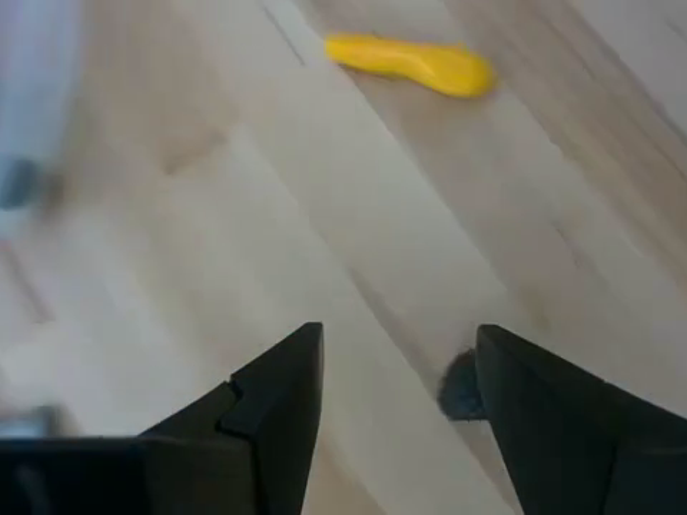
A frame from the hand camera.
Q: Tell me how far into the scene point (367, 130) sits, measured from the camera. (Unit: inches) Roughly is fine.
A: It's 9 inches away.
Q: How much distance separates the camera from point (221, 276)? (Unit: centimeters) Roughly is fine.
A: About 25 centimeters.
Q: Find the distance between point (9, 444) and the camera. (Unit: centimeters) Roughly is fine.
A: 4 centimeters or so.
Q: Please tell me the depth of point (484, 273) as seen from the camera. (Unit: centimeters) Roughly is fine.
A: It's roughly 21 centimeters from the lens.
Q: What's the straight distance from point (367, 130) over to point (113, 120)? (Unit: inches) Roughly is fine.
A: Estimated: 6 inches.
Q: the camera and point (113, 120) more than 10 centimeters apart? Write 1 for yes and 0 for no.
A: 1
